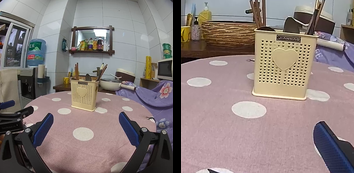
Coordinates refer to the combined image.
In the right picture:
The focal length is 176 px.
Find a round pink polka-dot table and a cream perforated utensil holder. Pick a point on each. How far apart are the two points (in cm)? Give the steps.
Round pink polka-dot table: pixel (271, 139), depth: about 26.6 cm
Cream perforated utensil holder: pixel (284, 63), depth: about 37.9 cm
Difference across the image: about 13.6 cm
Depth difference = 37.9 - 26.6 = 11.3 cm
Distance = sqrt(difference across the image^2 + depth difference^2) = sqrt(13.6^2 + 11.3^2) = 17.7 cm
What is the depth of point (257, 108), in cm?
36.0
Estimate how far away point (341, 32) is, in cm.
130.1
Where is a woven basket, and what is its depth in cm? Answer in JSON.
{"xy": [228, 33], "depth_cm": 89.3}
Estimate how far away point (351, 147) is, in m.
0.076
